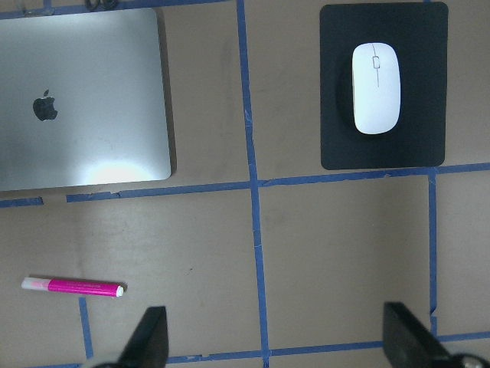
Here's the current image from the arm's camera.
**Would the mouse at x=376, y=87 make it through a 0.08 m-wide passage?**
yes

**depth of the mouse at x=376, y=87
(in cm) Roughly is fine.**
Somewhere near 44 cm.

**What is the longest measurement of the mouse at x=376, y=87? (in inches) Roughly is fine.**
Around 4 in, longest side.

